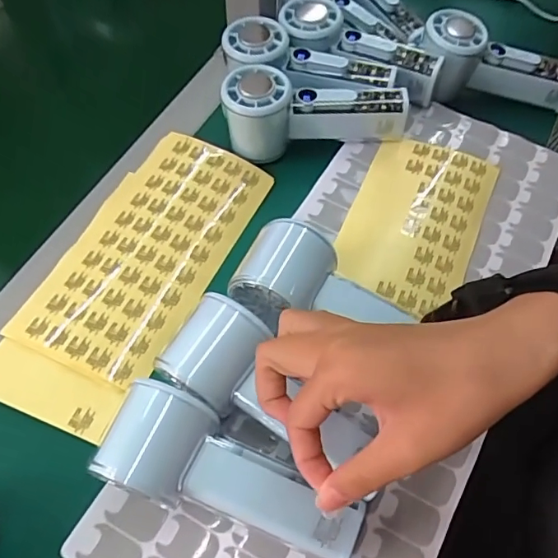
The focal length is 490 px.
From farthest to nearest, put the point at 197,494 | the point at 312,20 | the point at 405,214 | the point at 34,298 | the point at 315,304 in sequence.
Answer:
the point at 312,20, the point at 405,214, the point at 34,298, the point at 315,304, the point at 197,494

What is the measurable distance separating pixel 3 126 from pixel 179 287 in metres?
0.524

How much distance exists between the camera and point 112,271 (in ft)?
1.233

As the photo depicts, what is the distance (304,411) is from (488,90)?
40.8 cm

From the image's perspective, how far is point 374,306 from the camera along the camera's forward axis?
325 millimetres

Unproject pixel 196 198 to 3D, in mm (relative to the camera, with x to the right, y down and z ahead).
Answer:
(-68, -63, 415)

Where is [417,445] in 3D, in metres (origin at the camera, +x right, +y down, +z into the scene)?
(0.060, 0.073, 0.205)

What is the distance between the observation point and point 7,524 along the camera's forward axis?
0.951ft

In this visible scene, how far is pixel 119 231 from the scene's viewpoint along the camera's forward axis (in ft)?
1.304

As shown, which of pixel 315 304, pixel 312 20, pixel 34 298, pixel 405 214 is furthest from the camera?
pixel 312 20

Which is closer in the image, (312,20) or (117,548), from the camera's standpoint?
(117,548)

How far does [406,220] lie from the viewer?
401 millimetres

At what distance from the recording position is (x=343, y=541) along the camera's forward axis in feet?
0.838

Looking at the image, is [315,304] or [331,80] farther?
[331,80]

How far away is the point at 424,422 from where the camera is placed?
20.6 cm

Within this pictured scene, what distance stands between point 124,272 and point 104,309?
0.113 feet

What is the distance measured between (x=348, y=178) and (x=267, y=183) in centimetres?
7.0

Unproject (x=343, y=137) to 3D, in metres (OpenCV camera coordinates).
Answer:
(0.057, -0.121, 0.451)

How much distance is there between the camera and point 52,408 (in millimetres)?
325

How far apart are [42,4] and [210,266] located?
1.757 ft

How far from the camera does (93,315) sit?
1.165 feet

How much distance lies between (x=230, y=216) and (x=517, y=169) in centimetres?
25.9

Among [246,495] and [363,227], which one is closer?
[246,495]
